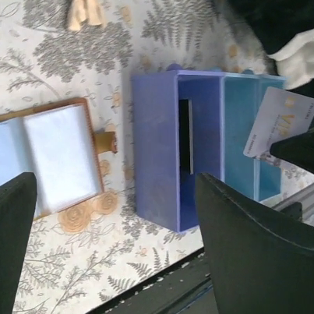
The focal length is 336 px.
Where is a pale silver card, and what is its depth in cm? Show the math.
Location: (280, 123)
Edge pixels: (256, 118), (299, 134)
Size in pixels = √((299 − 256)² + (134 − 118)²) = 46 px
Actual size ≈ 4.9 cm
Depth = focal length × actual size / size in pixels = 336 × 4.9 / 46 = 35.8 cm
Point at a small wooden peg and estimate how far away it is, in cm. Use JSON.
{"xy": [104, 142], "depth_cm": 36.3}
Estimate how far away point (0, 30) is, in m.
0.29
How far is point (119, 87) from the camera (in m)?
0.38
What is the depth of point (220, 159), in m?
0.38
